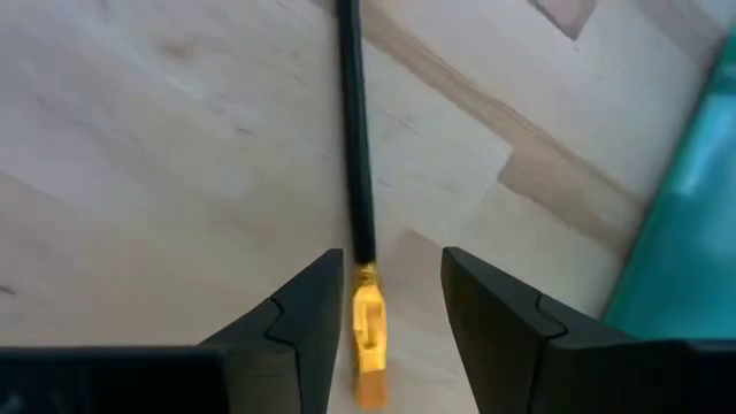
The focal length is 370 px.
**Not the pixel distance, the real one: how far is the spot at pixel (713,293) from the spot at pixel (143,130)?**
Approx. 19.7 centimetres

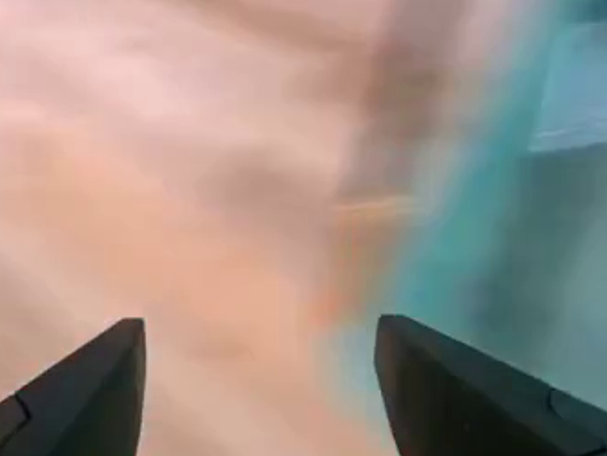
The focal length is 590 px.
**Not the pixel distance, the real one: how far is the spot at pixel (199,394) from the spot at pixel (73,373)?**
Approx. 20.3 centimetres

